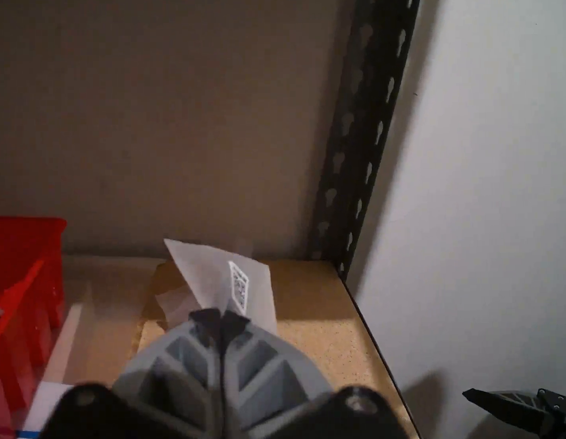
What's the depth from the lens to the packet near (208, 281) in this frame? 0.148 meters
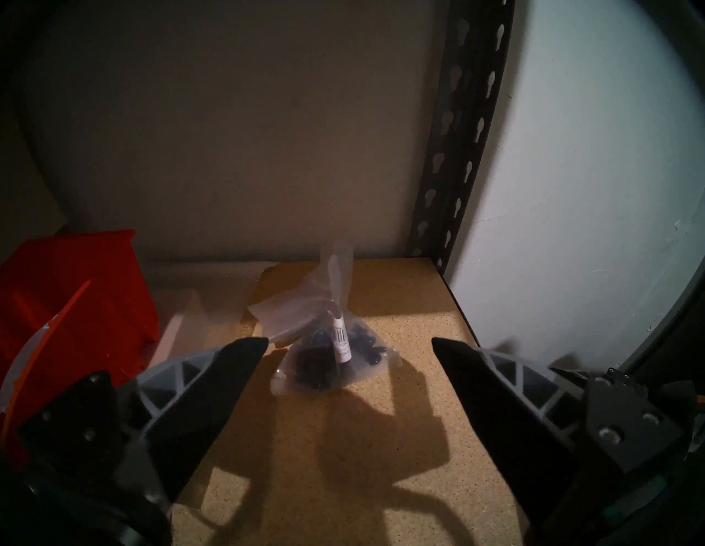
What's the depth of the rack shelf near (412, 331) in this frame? 0.238 meters
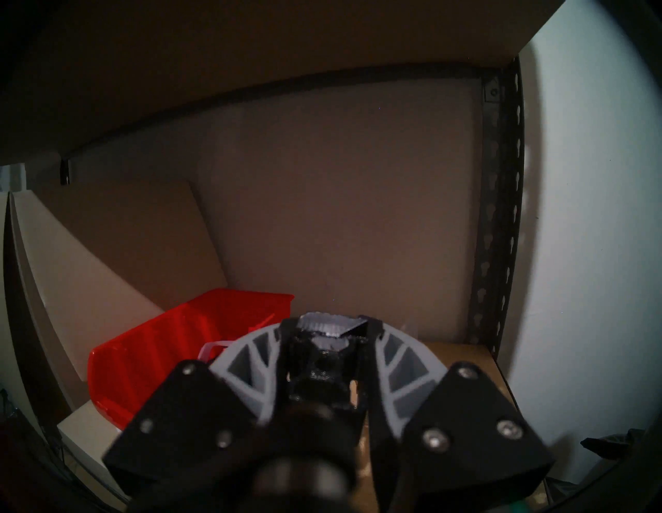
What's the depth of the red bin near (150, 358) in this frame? 0.190 meters
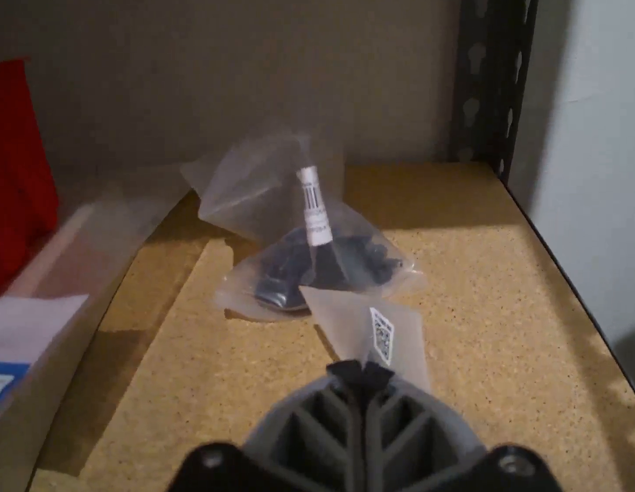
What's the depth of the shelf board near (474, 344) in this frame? 0.176 meters
